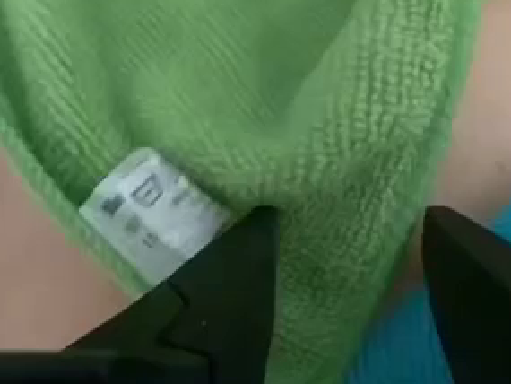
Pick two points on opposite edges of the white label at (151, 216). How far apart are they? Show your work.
True size ≈ 1.7 cm
Endpoints: (115, 250), (189, 181)
Apparent size = √((189 − 115)² + (250 − 181)²) = 101 px
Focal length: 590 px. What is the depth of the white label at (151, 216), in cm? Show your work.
Depth = focal length × true size ÷ apparent size = 590 × 1.7 ÷ 101 = 9.9 cm
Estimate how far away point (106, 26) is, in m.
0.111
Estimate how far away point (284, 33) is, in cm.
11.5
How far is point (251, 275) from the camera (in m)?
0.078
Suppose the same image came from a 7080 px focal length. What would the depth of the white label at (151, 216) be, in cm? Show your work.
Depth = focal length × true size ÷ apparent size = 7080 × 1.7 ÷ 101 = 119.2 cm
